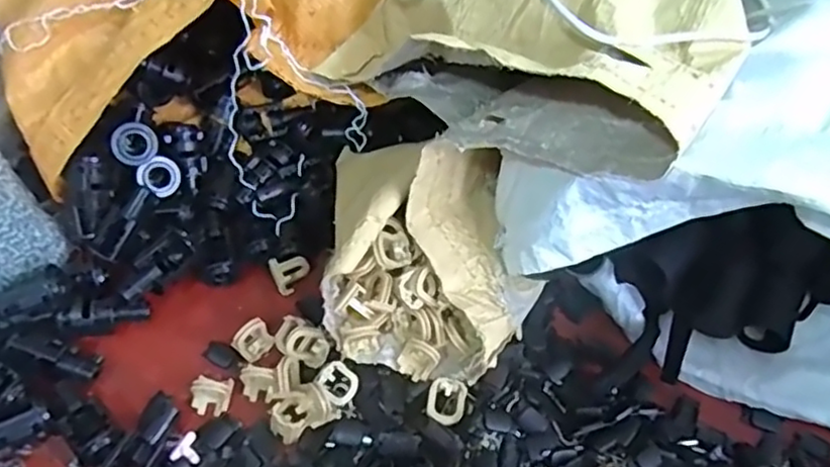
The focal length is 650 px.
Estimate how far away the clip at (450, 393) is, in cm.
38.4
